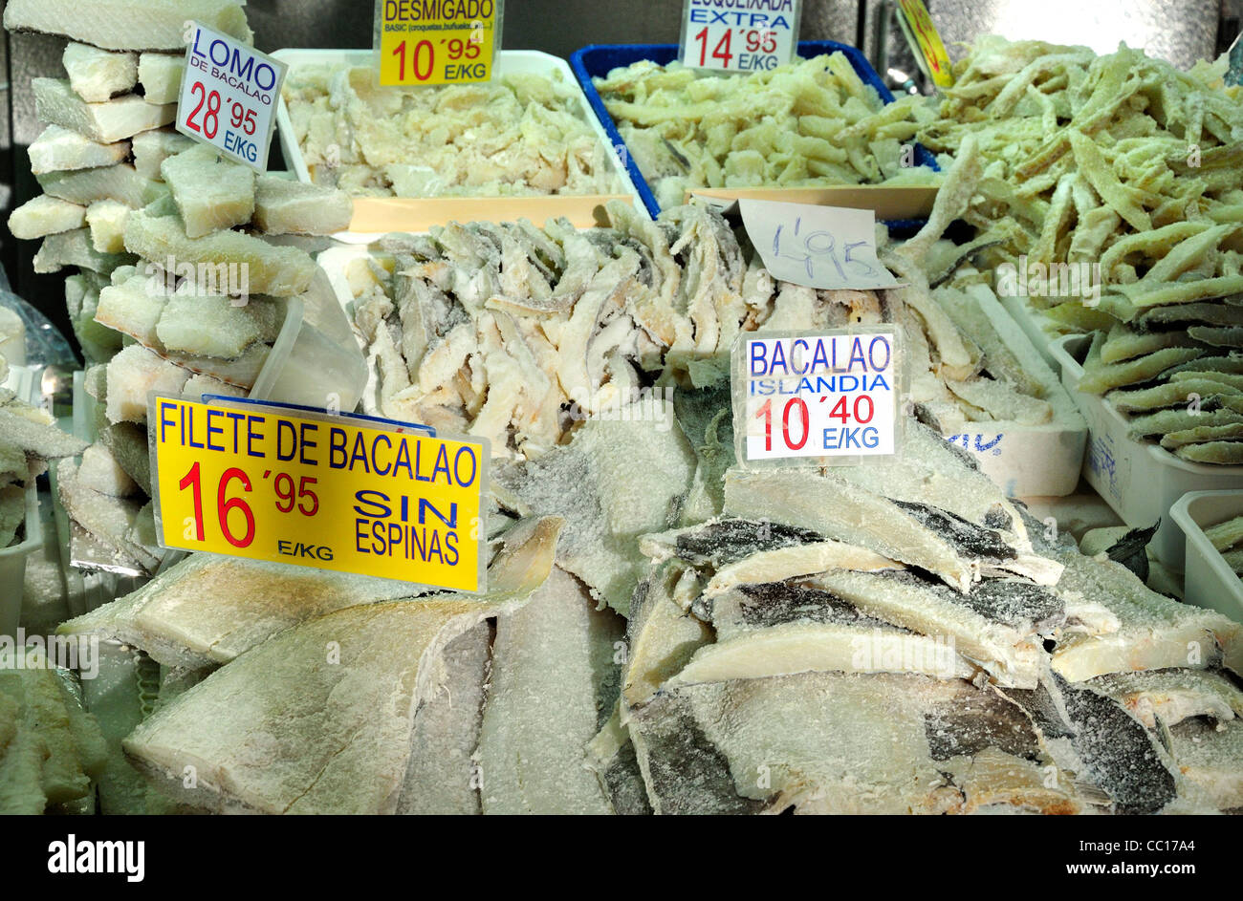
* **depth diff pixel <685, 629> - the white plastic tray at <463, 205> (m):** -0.50
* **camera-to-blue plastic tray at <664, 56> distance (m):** 1.99
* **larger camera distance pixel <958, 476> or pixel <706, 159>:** pixel <706, 159>
